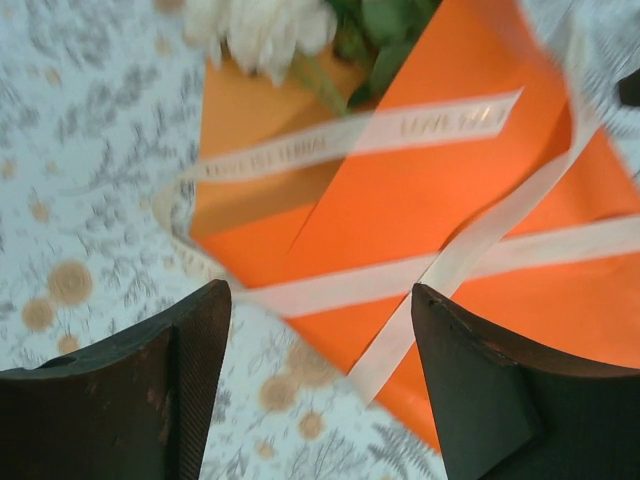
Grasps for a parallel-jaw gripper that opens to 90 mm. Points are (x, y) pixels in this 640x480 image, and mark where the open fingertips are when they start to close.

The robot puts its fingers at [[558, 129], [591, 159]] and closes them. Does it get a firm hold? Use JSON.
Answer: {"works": false, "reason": "slips"}

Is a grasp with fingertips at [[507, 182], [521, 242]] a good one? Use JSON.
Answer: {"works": true}

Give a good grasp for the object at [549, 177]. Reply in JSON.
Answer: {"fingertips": [[494, 209], [519, 232]]}

